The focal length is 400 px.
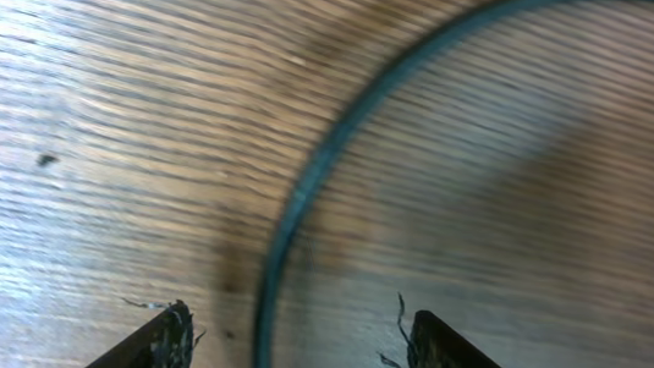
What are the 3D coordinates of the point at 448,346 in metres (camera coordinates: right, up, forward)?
(0.023, -0.031, 0.075)

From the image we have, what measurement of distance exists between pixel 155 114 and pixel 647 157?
0.137m

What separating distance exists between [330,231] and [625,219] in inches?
3.66

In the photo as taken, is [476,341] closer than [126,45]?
No

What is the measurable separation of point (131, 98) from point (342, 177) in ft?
0.178

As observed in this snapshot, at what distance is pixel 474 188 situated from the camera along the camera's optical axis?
0.369 feet

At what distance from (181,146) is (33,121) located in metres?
0.033

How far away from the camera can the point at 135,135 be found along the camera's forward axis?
0.090m

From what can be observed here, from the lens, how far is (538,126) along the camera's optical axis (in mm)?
110

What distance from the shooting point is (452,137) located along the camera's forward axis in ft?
0.348

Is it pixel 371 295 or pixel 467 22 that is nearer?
pixel 467 22

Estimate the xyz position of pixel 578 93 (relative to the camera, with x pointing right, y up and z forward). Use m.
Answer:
(0.067, 0.024, 0.109)

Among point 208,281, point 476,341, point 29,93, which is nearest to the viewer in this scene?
point 29,93

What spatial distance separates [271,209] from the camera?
103mm

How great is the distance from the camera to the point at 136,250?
0.327 ft

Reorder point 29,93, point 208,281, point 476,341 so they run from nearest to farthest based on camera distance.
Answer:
1. point 29,93
2. point 208,281
3. point 476,341

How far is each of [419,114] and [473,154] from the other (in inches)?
0.78

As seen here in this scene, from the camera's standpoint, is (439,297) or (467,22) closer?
(467,22)

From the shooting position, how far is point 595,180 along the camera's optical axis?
0.119 meters

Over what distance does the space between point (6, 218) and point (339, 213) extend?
82mm

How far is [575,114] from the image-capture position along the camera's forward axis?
110mm

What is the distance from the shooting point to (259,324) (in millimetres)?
114

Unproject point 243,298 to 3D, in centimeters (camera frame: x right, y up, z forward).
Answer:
(-2.4, -3.2, 11.1)
